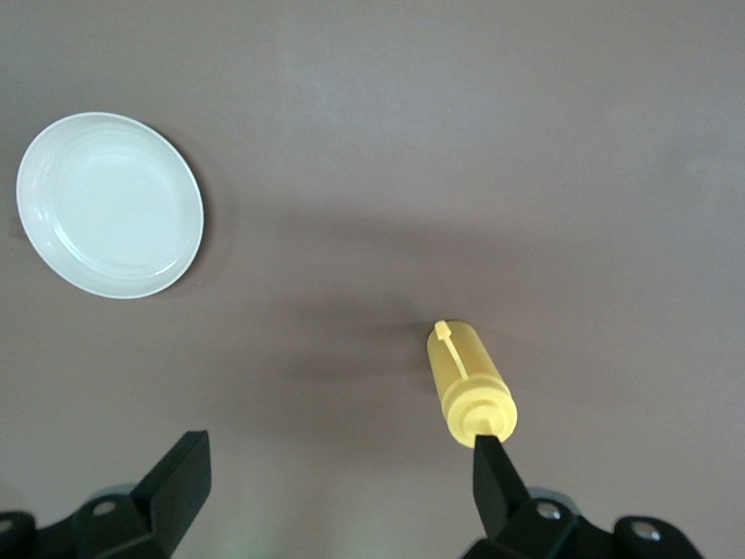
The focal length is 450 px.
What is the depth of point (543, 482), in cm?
60.2
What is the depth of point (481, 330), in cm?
54.3
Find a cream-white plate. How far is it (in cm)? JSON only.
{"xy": [112, 212], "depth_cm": 50.0}
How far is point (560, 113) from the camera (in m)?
0.477
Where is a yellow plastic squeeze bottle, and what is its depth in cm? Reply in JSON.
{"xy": [474, 395], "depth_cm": 38.6}
